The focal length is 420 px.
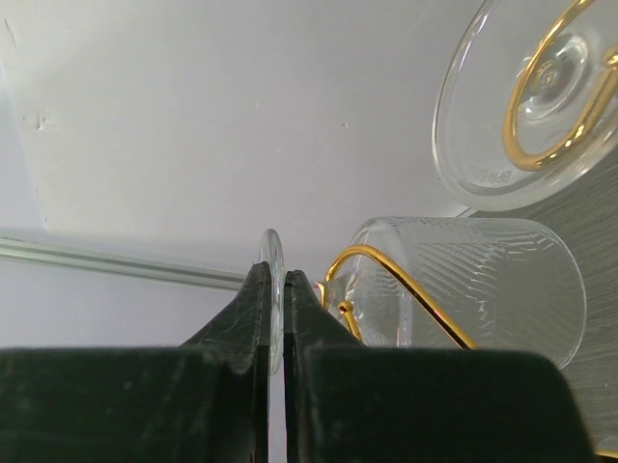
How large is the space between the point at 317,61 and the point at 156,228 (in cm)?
40.9

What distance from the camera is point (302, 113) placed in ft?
1.484

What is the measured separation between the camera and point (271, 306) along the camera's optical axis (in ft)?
0.348

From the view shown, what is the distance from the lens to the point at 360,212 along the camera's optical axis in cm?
63.1

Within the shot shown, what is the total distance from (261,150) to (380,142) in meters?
0.143

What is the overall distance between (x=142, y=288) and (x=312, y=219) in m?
0.375

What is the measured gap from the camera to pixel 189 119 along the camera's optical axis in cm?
45.9

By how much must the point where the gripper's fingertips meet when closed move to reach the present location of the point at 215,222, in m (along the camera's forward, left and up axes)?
(0.510, 0.138, 0.032)

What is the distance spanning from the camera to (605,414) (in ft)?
1.265

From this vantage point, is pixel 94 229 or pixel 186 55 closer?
pixel 186 55

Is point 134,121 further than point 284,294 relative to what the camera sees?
Yes

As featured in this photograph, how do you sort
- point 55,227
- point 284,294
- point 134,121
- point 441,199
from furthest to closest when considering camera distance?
point 55,227 → point 441,199 → point 134,121 → point 284,294

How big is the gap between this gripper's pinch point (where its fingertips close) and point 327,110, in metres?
0.335

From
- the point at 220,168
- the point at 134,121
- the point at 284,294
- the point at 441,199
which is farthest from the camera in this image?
the point at 441,199

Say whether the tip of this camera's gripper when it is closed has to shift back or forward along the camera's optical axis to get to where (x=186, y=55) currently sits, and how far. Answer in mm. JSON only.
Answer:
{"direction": "forward", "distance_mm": 236}

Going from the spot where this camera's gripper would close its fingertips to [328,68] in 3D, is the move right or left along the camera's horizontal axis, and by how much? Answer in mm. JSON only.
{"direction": "right", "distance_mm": 29}

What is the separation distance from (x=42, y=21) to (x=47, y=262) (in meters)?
0.508

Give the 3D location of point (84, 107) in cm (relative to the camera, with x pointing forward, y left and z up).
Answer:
(44.1, 24.5, 13.5)

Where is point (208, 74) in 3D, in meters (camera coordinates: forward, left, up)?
(0.405, 0.100, 0.154)

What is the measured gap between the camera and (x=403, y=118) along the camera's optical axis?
0.458m

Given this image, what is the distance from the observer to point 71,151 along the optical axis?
506mm

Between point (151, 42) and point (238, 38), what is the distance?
3.21 inches

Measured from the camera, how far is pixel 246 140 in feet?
1.606

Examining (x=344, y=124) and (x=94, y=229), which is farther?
(x=94, y=229)

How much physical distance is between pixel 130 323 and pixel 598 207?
724 mm

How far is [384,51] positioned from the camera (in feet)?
1.260

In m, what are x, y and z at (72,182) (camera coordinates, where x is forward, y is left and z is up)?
(0.563, 0.329, 0.068)
